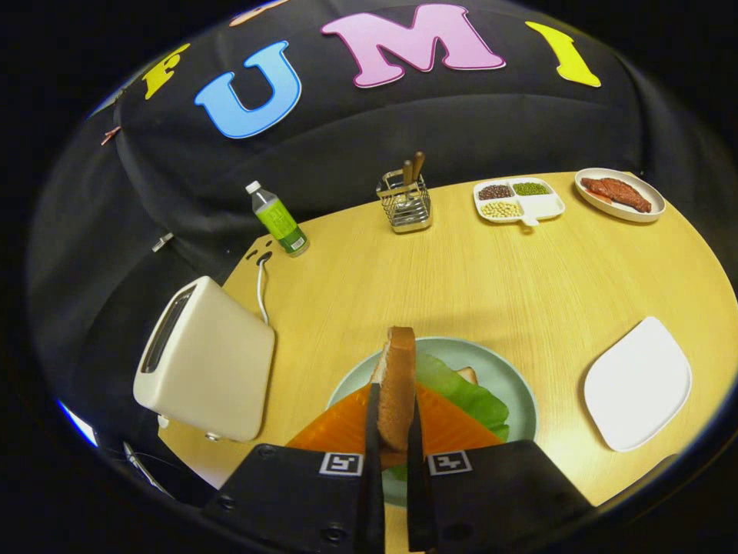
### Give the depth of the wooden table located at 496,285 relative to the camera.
285 millimeters

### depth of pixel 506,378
180 millimeters

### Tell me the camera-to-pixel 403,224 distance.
451 millimeters

